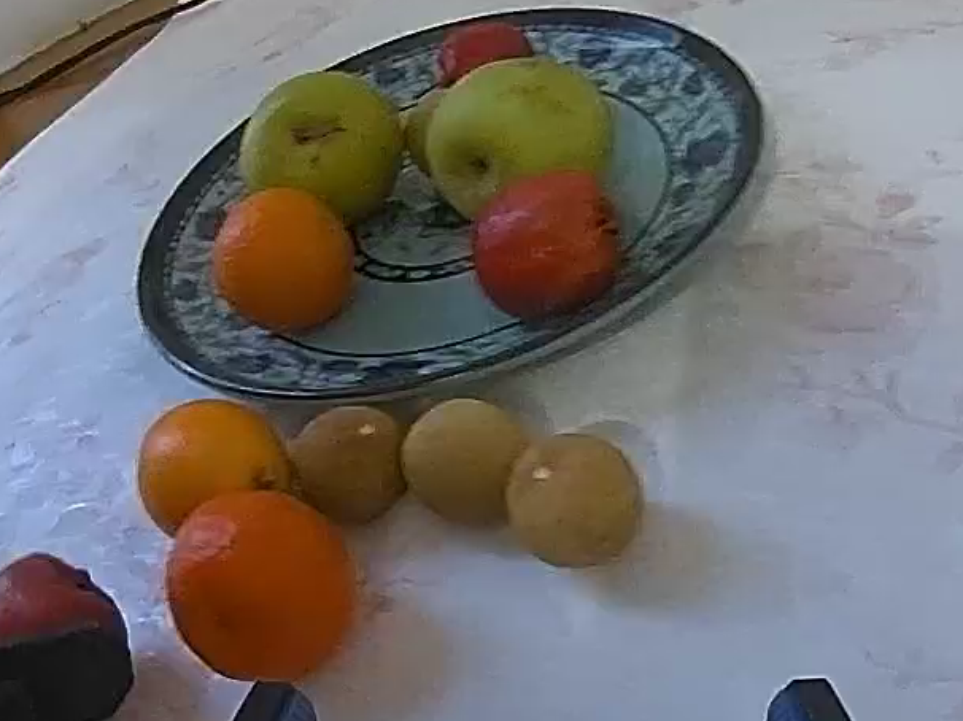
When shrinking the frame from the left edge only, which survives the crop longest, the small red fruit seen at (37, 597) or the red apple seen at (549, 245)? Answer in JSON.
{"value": "the red apple"}

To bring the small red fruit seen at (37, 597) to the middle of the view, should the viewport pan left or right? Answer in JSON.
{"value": "left"}

